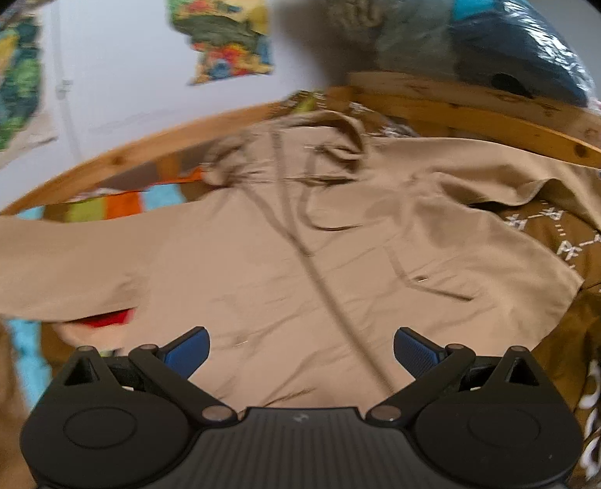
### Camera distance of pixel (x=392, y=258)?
39.4 cm

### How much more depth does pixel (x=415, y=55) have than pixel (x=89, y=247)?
8.2 cm

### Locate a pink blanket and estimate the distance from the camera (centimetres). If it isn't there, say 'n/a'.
n/a

